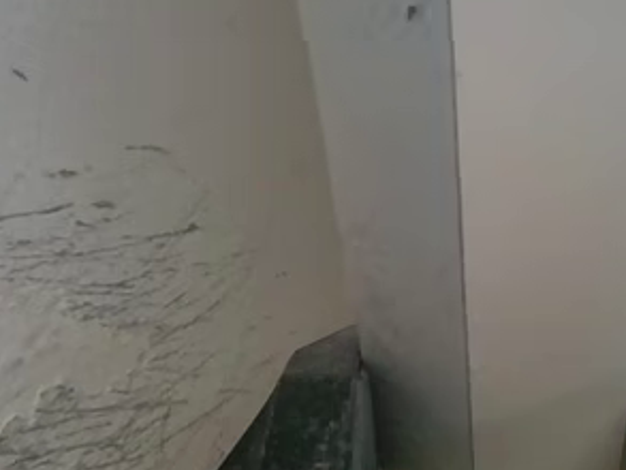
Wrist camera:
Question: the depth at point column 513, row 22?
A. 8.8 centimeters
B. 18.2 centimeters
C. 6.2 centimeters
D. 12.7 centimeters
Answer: C

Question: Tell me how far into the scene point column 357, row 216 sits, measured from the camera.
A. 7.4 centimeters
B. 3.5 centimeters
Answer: A

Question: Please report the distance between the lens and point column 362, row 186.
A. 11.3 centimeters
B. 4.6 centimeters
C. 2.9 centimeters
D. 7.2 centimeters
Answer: D

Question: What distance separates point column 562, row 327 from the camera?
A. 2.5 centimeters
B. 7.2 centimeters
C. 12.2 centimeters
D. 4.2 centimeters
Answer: B

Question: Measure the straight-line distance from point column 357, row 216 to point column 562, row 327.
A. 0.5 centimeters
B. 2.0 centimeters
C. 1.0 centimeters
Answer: B

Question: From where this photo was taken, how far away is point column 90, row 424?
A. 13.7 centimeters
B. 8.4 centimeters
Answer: A

